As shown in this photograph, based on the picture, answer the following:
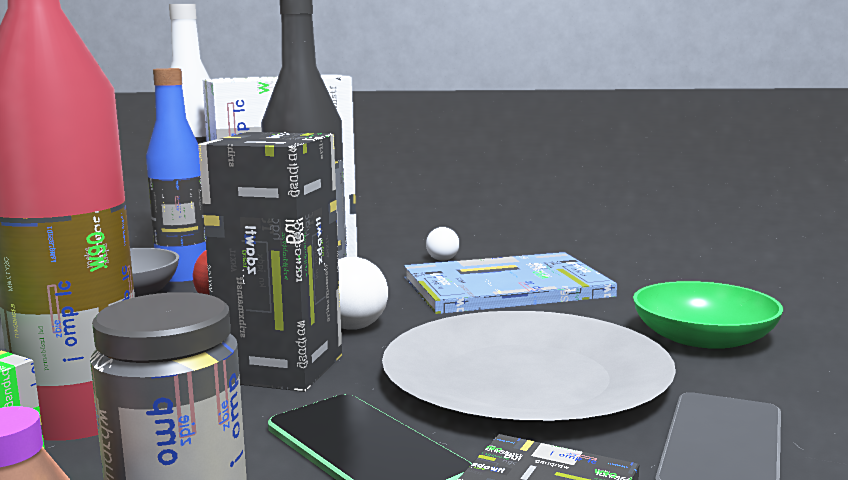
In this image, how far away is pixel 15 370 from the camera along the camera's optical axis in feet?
1.66

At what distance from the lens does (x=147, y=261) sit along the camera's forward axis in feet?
3.09

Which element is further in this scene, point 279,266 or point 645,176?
point 645,176

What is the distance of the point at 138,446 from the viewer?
1.290ft

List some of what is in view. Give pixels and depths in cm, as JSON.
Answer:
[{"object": "phone", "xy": [363, 443], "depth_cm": 55.4}, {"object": "book", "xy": [506, 282], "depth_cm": 88.2}]

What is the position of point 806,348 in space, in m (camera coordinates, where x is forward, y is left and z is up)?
(0.730, -0.327, -0.093)

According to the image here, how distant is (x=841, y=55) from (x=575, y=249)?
10.489 feet

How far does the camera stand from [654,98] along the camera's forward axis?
3.30 metres

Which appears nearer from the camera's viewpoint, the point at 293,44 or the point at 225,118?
the point at 293,44

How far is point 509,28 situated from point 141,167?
94.00 inches

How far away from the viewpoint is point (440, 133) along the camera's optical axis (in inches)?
89.53

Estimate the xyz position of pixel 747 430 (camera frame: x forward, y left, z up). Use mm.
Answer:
(566, -214, -126)

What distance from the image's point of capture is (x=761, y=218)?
1.22 meters

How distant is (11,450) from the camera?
0.34 m

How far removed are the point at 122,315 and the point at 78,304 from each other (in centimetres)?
17.9

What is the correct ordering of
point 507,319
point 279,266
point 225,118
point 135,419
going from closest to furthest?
point 135,419
point 279,266
point 507,319
point 225,118

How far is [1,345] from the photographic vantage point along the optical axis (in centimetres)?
68.5

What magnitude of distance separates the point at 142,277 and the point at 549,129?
164.1cm
